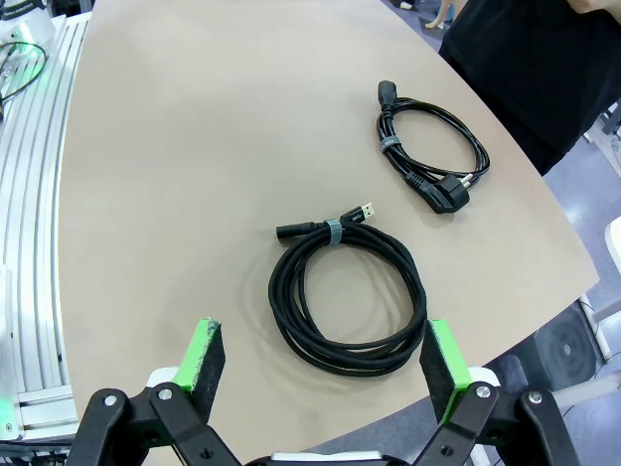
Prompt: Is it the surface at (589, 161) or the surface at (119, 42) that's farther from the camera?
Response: The surface at (589, 161)

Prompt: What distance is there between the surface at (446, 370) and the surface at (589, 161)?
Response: 303 cm

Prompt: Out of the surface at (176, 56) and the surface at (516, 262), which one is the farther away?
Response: The surface at (176, 56)

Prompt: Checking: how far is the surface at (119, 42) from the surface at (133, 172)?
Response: 29 cm

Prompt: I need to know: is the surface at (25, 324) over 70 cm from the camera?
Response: Nope

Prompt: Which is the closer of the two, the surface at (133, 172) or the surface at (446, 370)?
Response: The surface at (446, 370)

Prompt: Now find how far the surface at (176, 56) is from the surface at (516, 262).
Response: 51 cm

